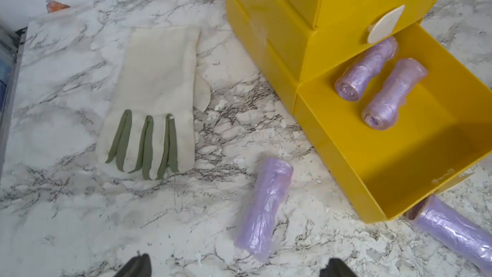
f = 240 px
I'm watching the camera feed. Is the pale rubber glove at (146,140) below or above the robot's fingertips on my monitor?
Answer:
above
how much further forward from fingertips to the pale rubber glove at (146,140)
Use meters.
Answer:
0.243 meters
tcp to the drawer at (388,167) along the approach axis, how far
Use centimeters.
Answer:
18.8 centimeters
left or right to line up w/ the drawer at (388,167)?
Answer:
right
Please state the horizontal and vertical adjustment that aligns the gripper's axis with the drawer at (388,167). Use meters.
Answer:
0.195 meters right / 0.087 meters down
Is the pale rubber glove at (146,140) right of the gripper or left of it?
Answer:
left
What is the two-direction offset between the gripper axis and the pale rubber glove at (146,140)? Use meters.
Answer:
0.123 meters left / 0.081 meters down
